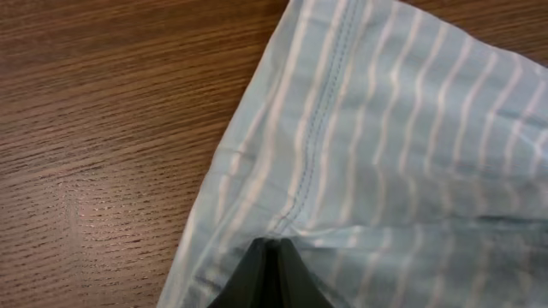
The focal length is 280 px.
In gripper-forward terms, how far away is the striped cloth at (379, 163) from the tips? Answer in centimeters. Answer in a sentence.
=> In the pointing direction, the distance still to close between the jaws and the striped cloth at (379, 163) is 2.2 cm.
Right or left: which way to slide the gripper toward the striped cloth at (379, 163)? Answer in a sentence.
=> Aligning the TCP with the striped cloth at (379, 163) requires a shift to the right.
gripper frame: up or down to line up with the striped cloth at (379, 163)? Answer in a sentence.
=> For pointing at the striped cloth at (379, 163), the required vertical shift in the tool frame is up.
